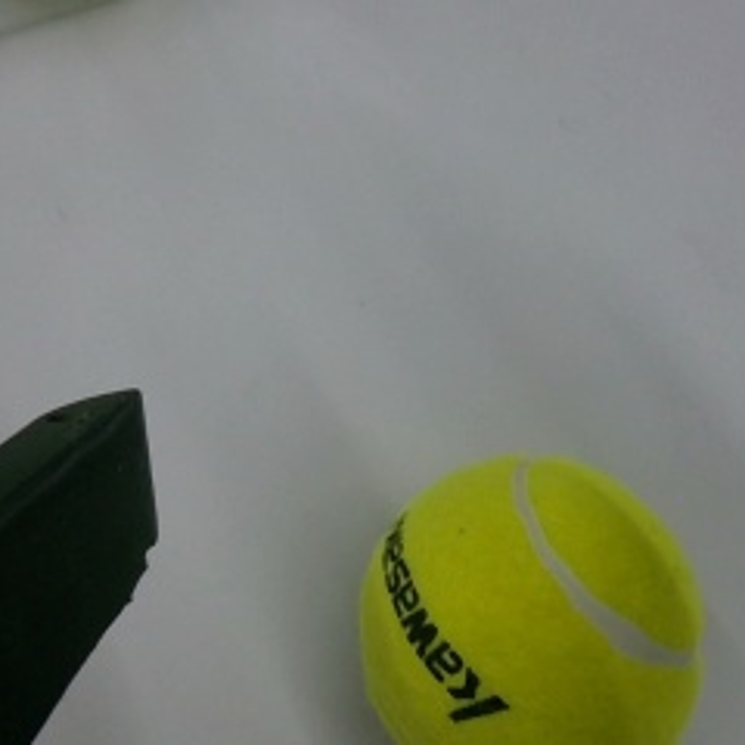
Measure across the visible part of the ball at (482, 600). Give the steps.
Real size ~ 6.1 cm
Edge pixels: (361, 600), (699, 600)
Size in pixels = 699 - 361 = 338 px
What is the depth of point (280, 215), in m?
0.20
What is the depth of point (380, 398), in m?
0.18
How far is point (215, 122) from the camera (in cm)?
21.2
